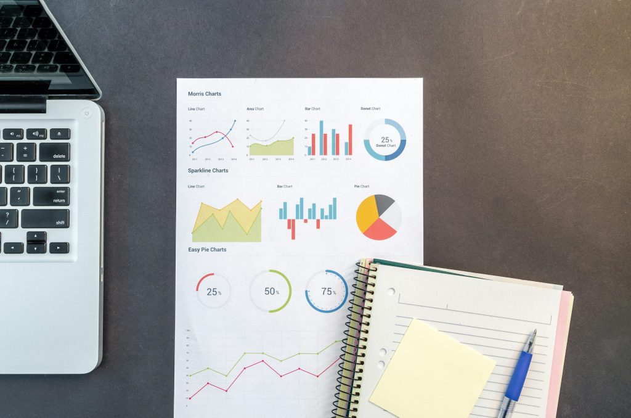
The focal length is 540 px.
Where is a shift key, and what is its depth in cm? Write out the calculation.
Location: (45, 217)
Edge pixels: (22, 218), (69, 217)
Size in pixels = sqrt((69 - 22)^2 + (218 - 217)^2) = 47 px
Actual size ≈ 4.1 cm
Depth = focal length * actual size / size in pixels = 540 * 4.1 / 47 = 47.1 cm
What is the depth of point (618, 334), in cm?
49.3
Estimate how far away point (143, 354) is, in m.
0.49
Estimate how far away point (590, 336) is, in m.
0.49
